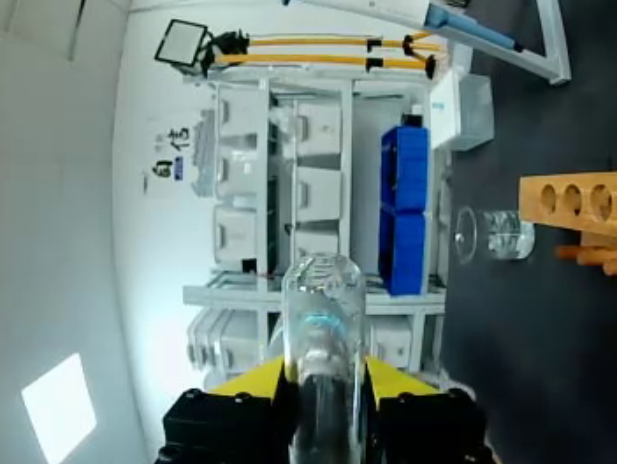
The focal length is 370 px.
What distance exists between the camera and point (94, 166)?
88.18 inches

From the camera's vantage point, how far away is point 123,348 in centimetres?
263.4

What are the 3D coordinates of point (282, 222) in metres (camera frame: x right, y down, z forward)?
(-0.160, -0.059, 2.251)

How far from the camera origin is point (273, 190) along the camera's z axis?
2.138m

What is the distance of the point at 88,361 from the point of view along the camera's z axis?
7.104 ft

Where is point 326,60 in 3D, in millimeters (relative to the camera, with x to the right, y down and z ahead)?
(76, -806, 1616)

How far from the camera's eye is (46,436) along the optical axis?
60.36 inches

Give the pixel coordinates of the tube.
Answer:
[324,345]

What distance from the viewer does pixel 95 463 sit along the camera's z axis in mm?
2015

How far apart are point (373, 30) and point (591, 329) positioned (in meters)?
2.432

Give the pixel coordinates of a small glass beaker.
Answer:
(498, 232)

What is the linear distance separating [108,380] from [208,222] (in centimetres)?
147.4

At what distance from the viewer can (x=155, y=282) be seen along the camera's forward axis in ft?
8.334

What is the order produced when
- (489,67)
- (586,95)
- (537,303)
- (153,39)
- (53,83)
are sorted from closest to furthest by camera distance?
(586,95)
(537,303)
(489,67)
(53,83)
(153,39)

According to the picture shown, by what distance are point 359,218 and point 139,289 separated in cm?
168.7

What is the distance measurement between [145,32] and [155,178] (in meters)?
1.151

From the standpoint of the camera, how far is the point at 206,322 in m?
2.086

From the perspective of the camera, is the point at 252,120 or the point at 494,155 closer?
the point at 494,155

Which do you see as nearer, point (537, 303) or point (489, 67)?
point (537, 303)
